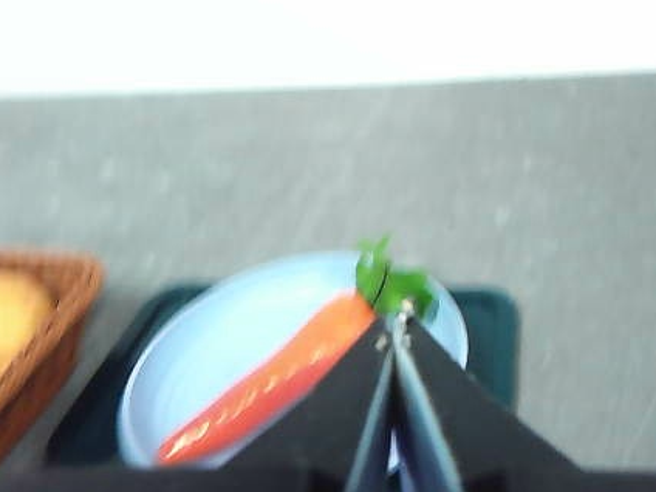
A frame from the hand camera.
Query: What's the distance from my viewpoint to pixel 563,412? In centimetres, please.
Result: Approximately 38.5 centimetres.
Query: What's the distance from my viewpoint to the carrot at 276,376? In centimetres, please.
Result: Approximately 39.9 centimetres.
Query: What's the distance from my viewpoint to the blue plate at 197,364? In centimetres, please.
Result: Approximately 45.0 centimetres.
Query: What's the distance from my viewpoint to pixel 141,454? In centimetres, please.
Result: Approximately 38.2 centimetres.
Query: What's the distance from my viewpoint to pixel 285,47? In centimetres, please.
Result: Approximately 80.3 centimetres.
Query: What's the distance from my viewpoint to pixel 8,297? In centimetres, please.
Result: Approximately 45.1 centimetres.
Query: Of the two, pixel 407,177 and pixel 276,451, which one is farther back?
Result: Pixel 407,177 is the farther one.
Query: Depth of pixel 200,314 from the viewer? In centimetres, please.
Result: The depth is 46.9 centimetres.
